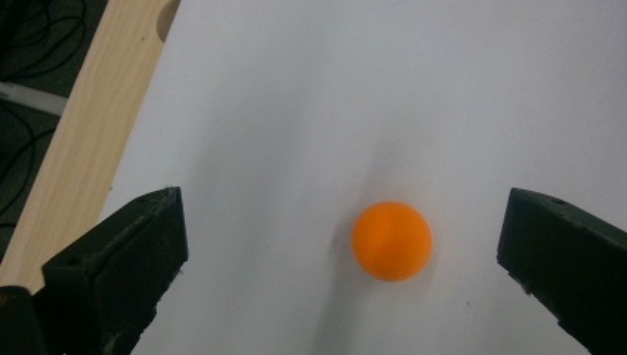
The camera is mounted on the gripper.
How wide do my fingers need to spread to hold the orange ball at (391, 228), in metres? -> 0.038 m.
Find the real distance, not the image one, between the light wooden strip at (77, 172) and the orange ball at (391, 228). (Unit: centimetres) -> 26.6 cm.
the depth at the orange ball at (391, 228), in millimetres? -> 152 mm.
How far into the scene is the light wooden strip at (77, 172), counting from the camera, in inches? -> 10.6 in.
